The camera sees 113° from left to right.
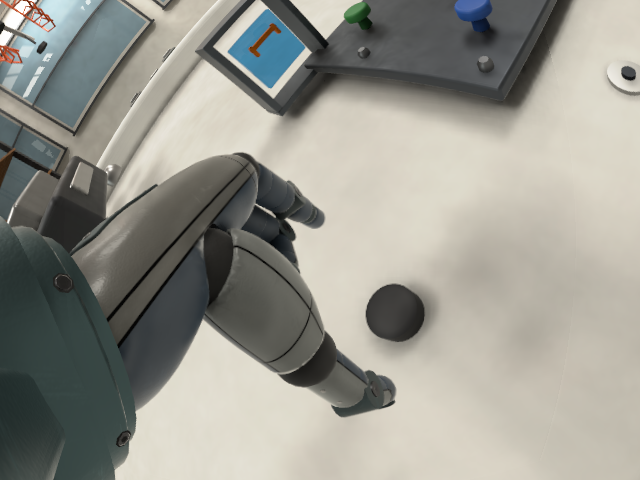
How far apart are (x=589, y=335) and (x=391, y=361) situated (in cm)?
15.2

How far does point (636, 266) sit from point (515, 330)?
103mm

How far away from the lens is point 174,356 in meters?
0.063

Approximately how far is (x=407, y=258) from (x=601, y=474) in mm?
233

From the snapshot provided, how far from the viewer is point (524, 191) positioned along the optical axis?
225 millimetres

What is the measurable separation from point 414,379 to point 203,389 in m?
0.274

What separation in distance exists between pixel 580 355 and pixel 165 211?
240 millimetres

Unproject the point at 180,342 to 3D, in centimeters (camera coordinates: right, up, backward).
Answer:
(-3.0, -2.2, -6.4)

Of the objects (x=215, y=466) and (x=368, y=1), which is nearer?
(x=215, y=466)

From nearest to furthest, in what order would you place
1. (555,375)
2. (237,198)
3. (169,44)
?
1. (237,198)
2. (555,375)
3. (169,44)

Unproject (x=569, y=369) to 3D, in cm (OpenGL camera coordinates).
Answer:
(16.4, -8.5, -15.8)

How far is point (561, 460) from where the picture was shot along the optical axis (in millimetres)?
134

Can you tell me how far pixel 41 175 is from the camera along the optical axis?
0.653 metres

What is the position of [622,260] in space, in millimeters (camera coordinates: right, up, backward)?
(211, -14, -157)

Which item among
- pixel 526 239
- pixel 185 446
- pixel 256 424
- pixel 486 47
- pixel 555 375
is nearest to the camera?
pixel 555 375

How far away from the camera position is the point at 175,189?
8.4cm

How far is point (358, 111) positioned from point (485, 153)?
0.186 metres

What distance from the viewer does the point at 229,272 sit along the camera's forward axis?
0.267ft

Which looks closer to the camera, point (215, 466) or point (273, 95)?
point (215, 466)

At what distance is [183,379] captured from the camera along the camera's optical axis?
399 millimetres

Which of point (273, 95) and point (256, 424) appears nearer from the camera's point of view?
point (256, 424)

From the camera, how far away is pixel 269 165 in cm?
46.6

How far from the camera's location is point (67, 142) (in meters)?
5.337
